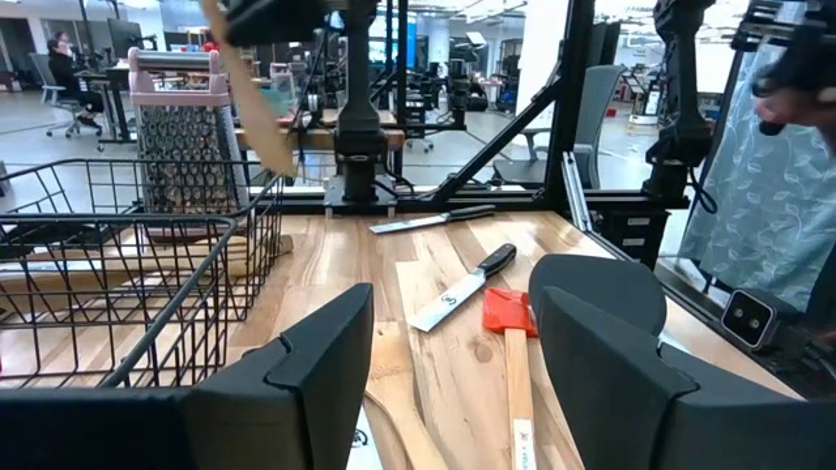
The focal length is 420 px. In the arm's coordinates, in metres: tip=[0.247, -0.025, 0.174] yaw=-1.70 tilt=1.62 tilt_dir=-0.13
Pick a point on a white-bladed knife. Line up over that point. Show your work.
White-bladed knife: at (446, 304)
Spot straight below the gripper: below the picture
Gap right in the picture ≈ 0.019 m
Gap up in the picture ≈ 0.318 m
Picture right, in the arm's axes = (cos(yaw), sin(yaw)) = (cos(-1.70), sin(-1.70)) = (-0.129, -0.992)
Picture up, in the arm's axes = (-sin(yaw), cos(yaw)) = (0.992, -0.129)
Move = gap right × picture right + gap up × picture up = 0.019 × (-0.129, -0.992) + 0.318 × (0.992, -0.129) = (0.313, -0.060) m
Target = tip + move = (0.247, -0.025) + (0.313, -0.060) = (0.560, -0.085) m
Length of the move = √(0.313² + (-0.060)²) = 0.319 m
Lined up to begin with (within 0.02 m)? 0.319 ≥ 0.02, so no
